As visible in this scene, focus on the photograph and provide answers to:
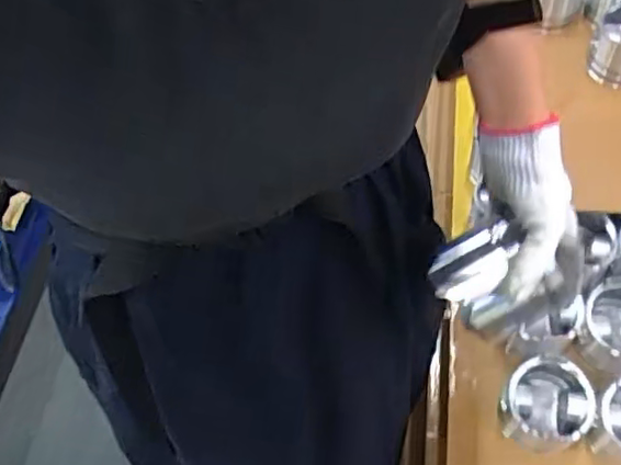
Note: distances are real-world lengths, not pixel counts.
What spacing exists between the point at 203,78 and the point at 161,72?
1.7 centimetres

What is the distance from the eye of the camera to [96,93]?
0.253m

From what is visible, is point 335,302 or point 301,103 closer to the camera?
point 301,103

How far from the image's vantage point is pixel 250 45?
0.874ft

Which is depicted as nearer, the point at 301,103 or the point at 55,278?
the point at 301,103

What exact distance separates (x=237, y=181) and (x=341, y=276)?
0.754 ft

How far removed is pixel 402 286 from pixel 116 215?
343 millimetres

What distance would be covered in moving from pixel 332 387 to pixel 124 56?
42.9 centimetres

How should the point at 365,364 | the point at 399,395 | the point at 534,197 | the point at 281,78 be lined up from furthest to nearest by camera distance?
1. the point at 399,395
2. the point at 365,364
3. the point at 534,197
4. the point at 281,78

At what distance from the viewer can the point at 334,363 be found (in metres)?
0.589

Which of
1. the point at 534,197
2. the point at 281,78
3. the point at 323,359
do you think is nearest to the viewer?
the point at 281,78

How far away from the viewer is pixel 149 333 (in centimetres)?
53.8

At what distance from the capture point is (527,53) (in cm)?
48.8

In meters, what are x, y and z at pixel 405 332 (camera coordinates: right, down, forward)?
(0.095, 0.100, 0.680)

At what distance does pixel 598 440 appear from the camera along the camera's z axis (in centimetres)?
78.6

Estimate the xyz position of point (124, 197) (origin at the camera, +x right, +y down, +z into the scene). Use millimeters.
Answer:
(-85, -16, 306)

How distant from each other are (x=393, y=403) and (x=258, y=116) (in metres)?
0.524

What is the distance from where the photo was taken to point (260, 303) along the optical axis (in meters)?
0.500

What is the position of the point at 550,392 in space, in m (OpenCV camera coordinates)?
(0.281, 0.187, 0.800)

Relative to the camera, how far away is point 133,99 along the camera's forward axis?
259 mm

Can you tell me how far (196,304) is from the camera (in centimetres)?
50.0

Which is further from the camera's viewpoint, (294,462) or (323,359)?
(294,462)

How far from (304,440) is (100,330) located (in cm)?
21.9
